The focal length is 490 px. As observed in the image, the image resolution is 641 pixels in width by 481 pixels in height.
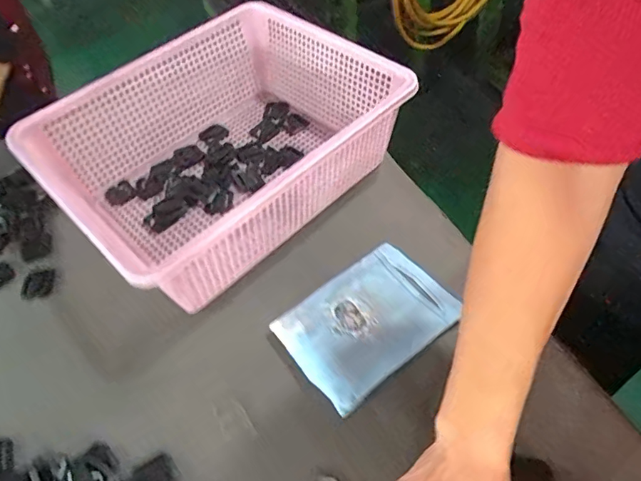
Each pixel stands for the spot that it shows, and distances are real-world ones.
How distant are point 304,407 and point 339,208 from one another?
24.3cm

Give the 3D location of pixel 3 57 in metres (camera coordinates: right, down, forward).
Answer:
(-0.564, -0.326, 0.867)

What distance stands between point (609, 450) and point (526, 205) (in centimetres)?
23.4

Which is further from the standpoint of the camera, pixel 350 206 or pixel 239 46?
pixel 239 46

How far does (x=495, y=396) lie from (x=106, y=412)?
0.36 meters

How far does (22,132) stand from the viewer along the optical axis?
0.55 meters

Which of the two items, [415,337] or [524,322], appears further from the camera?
[415,337]

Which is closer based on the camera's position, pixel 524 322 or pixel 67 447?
pixel 524 322

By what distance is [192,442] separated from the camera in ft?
1.50

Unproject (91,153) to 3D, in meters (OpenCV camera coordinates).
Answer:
(-0.291, -0.110, 0.619)

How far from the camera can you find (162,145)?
0.68 metres

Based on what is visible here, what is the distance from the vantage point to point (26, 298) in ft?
1.85

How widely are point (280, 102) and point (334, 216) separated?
24.0 centimetres

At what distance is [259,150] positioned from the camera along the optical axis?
2.232 feet

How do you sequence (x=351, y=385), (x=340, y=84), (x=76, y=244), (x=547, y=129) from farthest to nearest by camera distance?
(x=340, y=84) > (x=76, y=244) > (x=351, y=385) > (x=547, y=129)

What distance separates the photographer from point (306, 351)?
1.520 feet

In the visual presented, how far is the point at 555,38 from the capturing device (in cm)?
26.7

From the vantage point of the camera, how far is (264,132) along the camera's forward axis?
70.3 centimetres

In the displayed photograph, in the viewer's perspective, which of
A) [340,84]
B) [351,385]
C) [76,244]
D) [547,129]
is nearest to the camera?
[547,129]

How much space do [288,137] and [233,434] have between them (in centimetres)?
40.4

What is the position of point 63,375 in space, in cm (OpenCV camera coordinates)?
(-26.6, 13.9, 50.7)

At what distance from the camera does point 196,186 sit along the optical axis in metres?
0.65

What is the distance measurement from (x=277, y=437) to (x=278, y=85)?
499 mm
